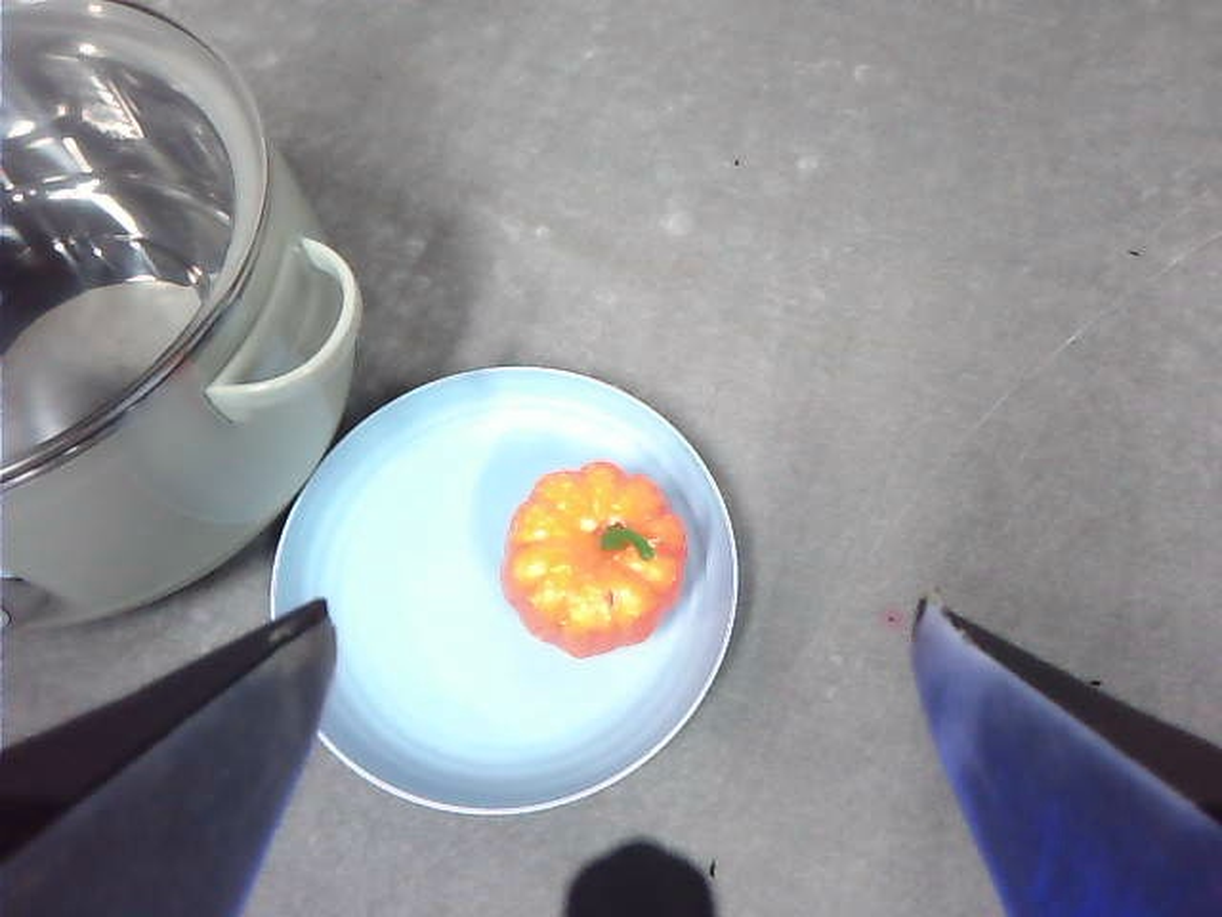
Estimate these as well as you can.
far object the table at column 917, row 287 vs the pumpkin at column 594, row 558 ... The table.
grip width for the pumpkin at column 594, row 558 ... 75 mm.
